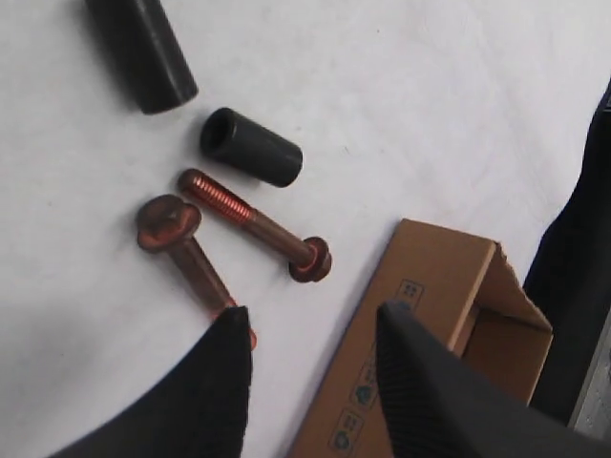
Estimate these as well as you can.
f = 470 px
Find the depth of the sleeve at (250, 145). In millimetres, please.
Roughly 155 mm.

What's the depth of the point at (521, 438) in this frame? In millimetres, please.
Roughly 68 mm.

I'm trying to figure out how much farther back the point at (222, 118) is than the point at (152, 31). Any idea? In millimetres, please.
Roughly 27 mm.

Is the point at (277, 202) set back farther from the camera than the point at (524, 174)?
Nope.

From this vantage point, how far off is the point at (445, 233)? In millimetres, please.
Roughly 228 mm.

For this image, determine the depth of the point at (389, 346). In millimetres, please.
Roughly 99 mm.

